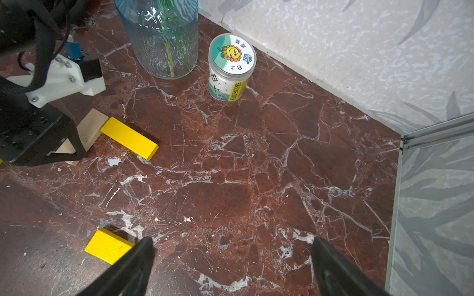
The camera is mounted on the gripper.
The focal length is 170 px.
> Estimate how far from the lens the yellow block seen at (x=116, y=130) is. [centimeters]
29 cm
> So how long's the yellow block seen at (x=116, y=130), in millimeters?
95 mm
